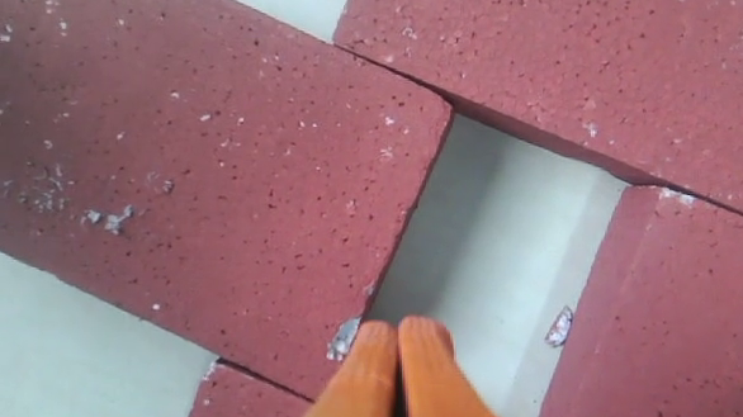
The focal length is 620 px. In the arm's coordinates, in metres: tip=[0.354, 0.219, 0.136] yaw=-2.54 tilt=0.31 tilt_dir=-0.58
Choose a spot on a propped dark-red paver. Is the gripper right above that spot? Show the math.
Propped dark-red paver: pixel (212, 170)
Spot straight below the gripper: (438, 250)
Error right in the image ≈ -0.082 m
Error up in the image ≈ 0.033 m
Image right, in the arm's axes = (cos(yaw), sin(yaw)) = (cos(-2.54), sin(-2.54)) = (-0.824, -0.566)
Image up, in the arm's axes = (-sin(yaw), cos(yaw)) = (0.566, -0.824)
Move = error right * image right + error up * image up = -0.082 * (-0.824, -0.566) + 0.033 * (0.566, -0.824) = (0.086, 0.019) m
Goal = tip + move = (0.354, 0.219) + (0.086, 0.019) = (0.440, 0.238) m
Length of the move = sqrt(0.086^2 + 0.019^2) = 0.088 m
Lined up (within 0.02 m)? 0.088 >= 0.02, so no
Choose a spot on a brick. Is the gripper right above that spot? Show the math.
Brick: pixel (640, 50)
Spot straight below the gripper: (438, 250)
Error right in the image ≈ 0.070 m
Error up in the image ≈ 0.078 m
Image right, in the arm's axes = (cos(yaw), sin(yaw)) = (cos(-2.54), sin(-2.54)) = (-0.824, -0.566)
Image up, in the arm's axes = (-sin(yaw), cos(yaw)) = (0.566, -0.824)
Move = error right * image right + error up * image up = 0.070 * (-0.824, -0.566) + 0.078 * (0.566, -0.824) = (-0.014, -0.104) m
Goal = tip + move = (0.354, 0.219) + (-0.014, -0.104) = (0.340, 0.115) m
Length of the move = sqrt((-0.014)^2 + (-0.104)^2) = 0.105 m
Lined up (within 0.02 m)? 0.105 >= 0.02, so no
